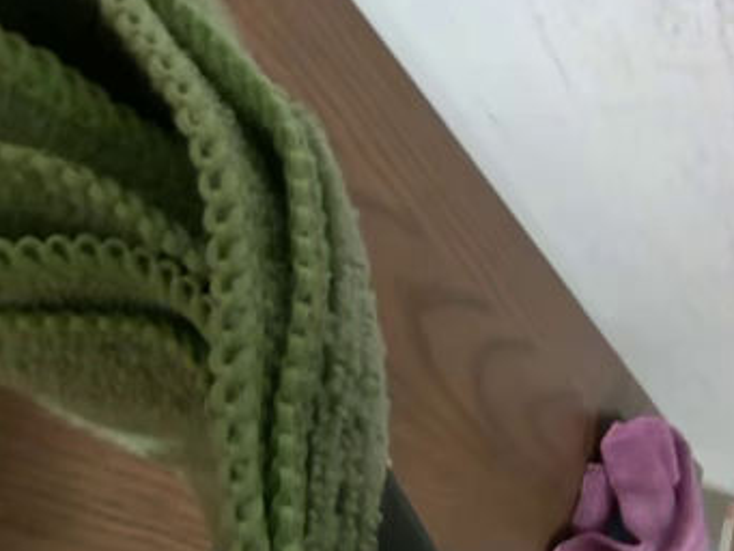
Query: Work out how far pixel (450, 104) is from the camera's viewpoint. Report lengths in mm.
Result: approximately 408 millimeters
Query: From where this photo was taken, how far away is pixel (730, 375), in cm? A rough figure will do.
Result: approximately 76 centimeters
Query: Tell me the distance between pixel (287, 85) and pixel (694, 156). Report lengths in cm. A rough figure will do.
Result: approximately 26 centimeters
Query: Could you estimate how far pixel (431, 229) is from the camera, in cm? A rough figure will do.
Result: approximately 41 centimeters
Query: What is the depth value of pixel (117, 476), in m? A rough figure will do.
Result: approximately 0.25 meters
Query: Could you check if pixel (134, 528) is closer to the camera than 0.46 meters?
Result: yes
